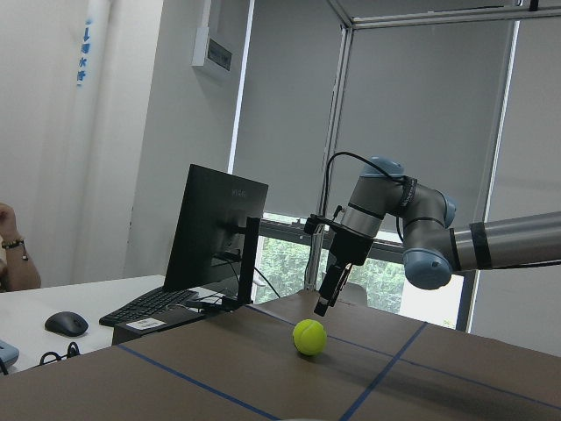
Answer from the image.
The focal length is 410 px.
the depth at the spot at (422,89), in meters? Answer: approx. 2.34 m
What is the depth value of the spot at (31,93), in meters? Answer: approx. 2.15 m
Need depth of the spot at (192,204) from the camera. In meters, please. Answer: approx. 0.98 m
